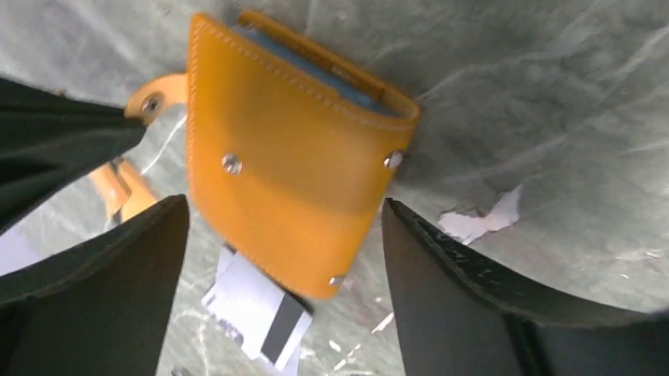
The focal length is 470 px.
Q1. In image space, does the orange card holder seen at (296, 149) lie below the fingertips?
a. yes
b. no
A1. b.

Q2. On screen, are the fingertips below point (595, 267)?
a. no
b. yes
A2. a.

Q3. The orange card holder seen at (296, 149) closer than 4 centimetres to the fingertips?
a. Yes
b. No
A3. a.

